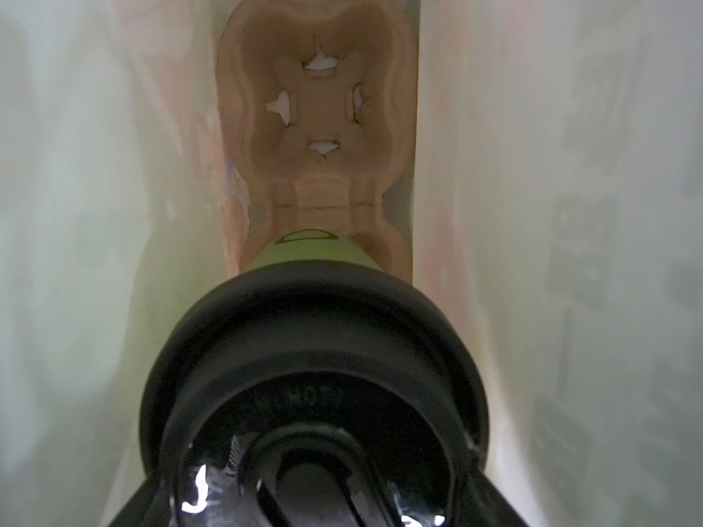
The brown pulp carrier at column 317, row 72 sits 22.1 cm from the camera.
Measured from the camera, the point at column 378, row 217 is 22.3 cm away.
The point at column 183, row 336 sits 8.6 cm from the camera.
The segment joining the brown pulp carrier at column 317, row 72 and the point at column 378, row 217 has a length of 8.9 cm.
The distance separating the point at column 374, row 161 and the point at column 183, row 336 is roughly 16.1 cm.
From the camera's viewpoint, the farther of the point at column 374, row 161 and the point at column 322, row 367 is the point at column 374, row 161.
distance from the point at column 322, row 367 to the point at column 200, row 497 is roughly 3.6 cm
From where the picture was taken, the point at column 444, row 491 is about 8.1 cm away.
